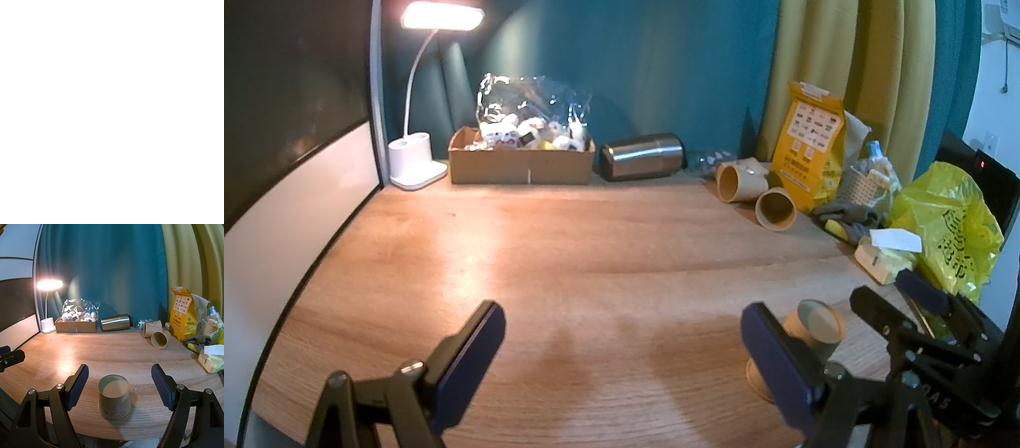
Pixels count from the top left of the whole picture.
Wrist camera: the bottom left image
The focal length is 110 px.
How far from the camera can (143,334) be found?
0.524 metres

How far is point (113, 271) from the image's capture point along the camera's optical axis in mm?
523

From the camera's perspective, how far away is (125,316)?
575 mm

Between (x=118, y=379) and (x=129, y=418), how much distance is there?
0.095 m

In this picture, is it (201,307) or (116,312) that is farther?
(116,312)

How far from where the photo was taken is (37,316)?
0.566m

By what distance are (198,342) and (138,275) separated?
1.528 feet

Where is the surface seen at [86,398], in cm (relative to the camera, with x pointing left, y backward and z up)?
(6.4, -21.6, -14.8)

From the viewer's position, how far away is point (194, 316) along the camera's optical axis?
15.01 inches

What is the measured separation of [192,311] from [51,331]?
2.576 ft

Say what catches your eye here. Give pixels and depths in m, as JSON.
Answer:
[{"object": "steel tumbler", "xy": [116, 322], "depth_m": 0.563}, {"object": "cardboard box", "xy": [76, 325], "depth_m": 0.562}, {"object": "wooden table", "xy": [121, 355], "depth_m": 0.383}, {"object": "brown paper cup", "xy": [115, 398], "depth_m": 0.141}, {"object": "lit lamp", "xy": [48, 325], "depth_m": 0.601}]

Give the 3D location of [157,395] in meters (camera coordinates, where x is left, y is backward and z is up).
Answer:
(-0.106, -0.211, -0.144)

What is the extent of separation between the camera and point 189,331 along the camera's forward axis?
406 millimetres

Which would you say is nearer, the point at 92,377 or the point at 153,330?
the point at 92,377

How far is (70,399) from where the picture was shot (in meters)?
0.066

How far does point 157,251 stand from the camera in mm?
438

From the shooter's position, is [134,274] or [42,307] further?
[42,307]

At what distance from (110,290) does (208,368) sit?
0.606 m
